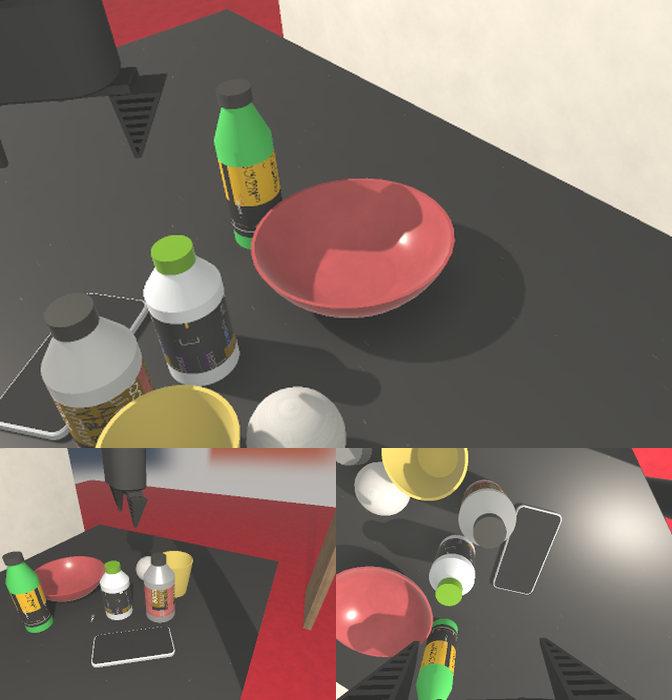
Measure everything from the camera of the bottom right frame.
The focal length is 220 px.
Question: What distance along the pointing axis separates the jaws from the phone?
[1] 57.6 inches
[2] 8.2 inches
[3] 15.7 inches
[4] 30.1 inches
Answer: 2

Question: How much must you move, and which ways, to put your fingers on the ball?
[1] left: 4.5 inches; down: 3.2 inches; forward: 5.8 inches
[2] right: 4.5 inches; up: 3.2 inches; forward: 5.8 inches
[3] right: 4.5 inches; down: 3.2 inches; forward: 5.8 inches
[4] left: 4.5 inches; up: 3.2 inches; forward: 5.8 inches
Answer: 4

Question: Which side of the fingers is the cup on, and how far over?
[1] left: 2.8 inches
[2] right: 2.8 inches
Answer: 1

